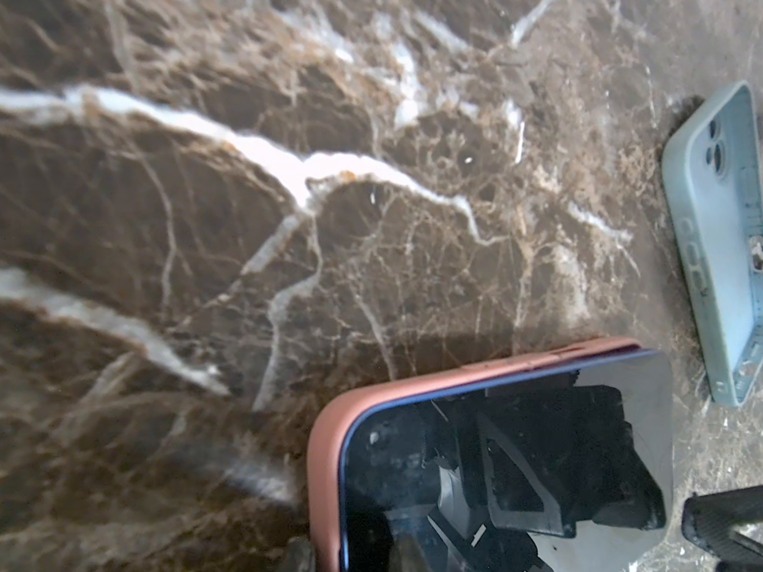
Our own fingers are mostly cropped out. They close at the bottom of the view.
In the wrist view, the vertical jog that puts the tool tip in line with the salmon-pink phone case at pixel x=352, y=403 is 3 centimeters up.
With the gripper as reference, the pale blue case at pixel x=711, y=151 sits to the right.
Moving straight along its axis, the tool tip reaches the level of the pale blue case at pixel x=711, y=151 after 16 centimeters.
Going by the hand-eye camera, the hand must shift toward the pale blue case at pixel x=711, y=151 up.
